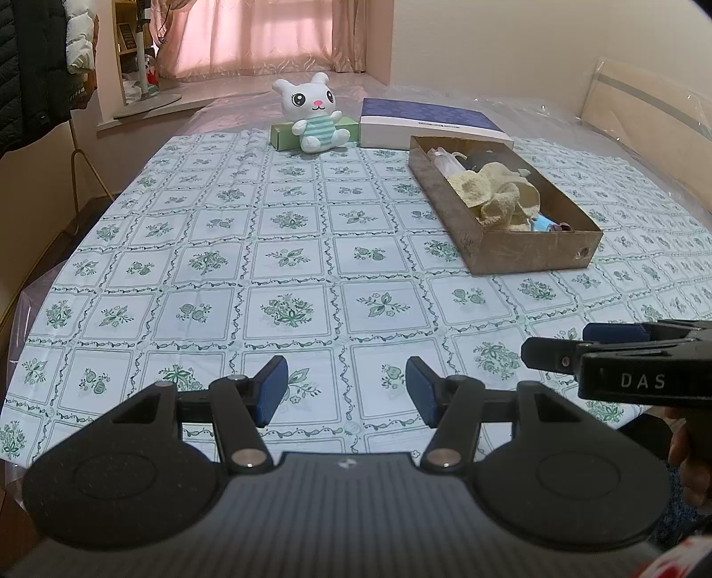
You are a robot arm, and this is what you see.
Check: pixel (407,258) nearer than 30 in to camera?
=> yes
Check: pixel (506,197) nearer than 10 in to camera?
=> no
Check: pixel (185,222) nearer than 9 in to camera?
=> no
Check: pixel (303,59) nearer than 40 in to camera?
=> no
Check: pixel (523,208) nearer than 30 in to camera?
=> yes
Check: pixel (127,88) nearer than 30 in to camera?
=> no
